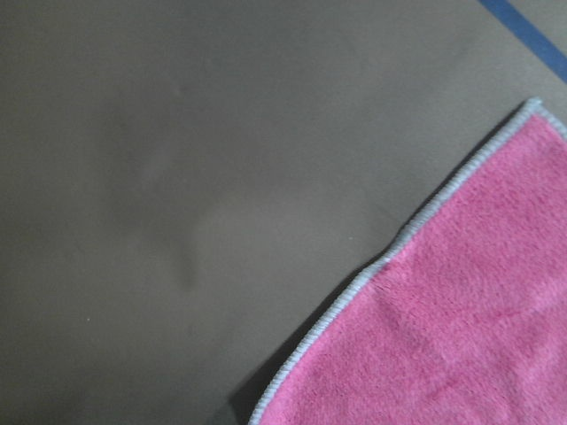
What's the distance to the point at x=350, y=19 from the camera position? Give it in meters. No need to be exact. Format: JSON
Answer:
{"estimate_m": 0.20}
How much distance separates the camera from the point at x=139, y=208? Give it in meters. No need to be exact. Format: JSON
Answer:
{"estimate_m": 0.21}
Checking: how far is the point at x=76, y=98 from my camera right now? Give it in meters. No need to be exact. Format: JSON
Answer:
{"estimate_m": 0.21}
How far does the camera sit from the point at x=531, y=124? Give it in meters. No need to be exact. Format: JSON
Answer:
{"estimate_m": 0.21}
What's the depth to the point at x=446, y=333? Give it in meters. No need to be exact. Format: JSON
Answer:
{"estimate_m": 0.21}
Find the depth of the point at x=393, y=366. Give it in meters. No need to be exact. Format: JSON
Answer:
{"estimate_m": 0.22}
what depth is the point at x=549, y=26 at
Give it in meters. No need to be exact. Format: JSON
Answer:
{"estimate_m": 0.21}
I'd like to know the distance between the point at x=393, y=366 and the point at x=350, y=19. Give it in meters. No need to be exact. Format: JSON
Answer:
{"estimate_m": 0.18}
